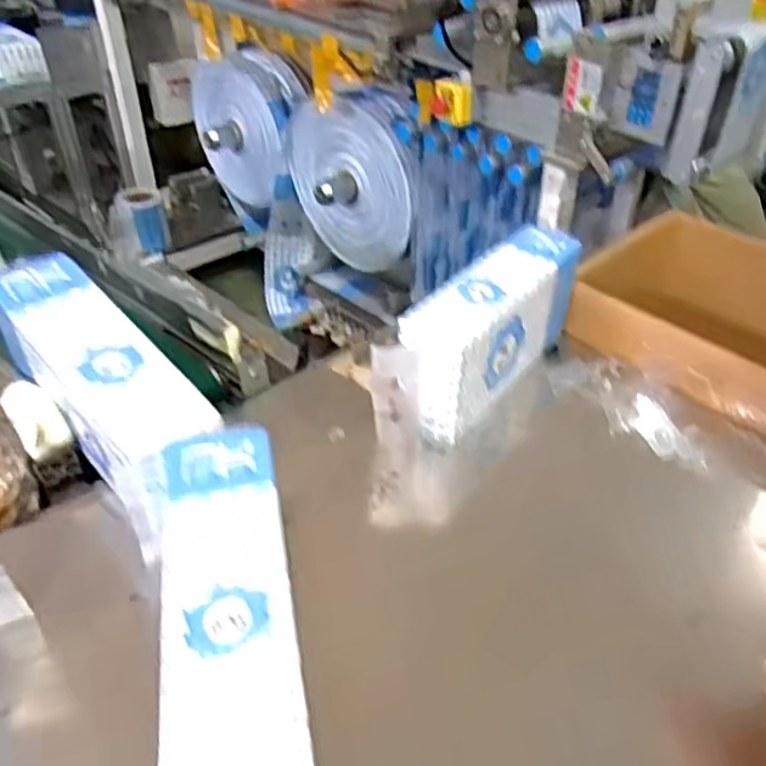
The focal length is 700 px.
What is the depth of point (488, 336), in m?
0.899
